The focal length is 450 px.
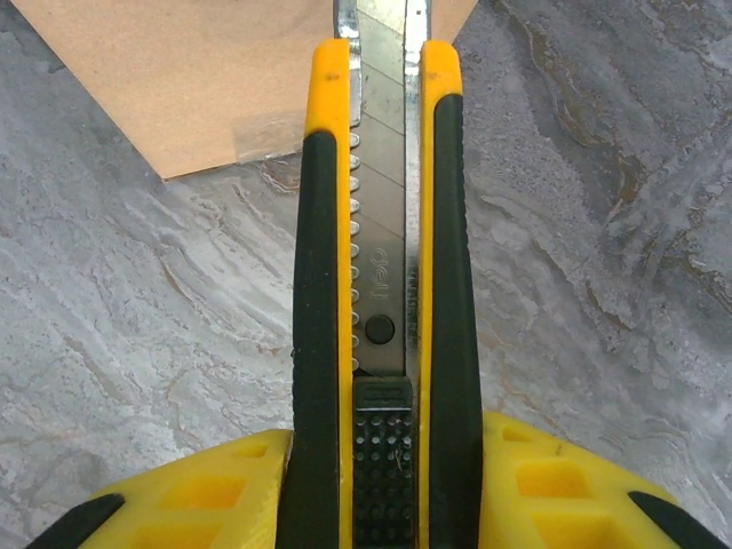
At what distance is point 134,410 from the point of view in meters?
0.224

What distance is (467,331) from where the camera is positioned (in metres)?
0.076

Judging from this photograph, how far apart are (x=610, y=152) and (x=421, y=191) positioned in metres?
0.247

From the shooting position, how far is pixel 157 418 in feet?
0.740

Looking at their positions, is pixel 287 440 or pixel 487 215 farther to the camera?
pixel 487 215

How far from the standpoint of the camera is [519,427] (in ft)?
0.260

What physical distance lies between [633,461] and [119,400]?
0.286m

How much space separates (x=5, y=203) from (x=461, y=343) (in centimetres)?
25.4

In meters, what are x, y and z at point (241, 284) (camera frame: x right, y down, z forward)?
(-0.067, 0.005, 0.237)

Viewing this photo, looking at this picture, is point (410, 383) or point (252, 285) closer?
point (410, 383)

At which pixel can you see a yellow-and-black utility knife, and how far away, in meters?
(383, 229), 0.086 meters

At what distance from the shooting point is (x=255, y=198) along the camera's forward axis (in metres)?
0.242

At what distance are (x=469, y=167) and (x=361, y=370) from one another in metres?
0.203

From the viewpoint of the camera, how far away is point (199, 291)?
234 millimetres

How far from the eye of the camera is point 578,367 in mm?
259

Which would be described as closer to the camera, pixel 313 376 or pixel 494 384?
pixel 313 376

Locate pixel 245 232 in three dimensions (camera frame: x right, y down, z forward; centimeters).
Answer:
(-6.6, -2.3, 24.0)

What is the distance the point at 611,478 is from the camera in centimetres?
6.5
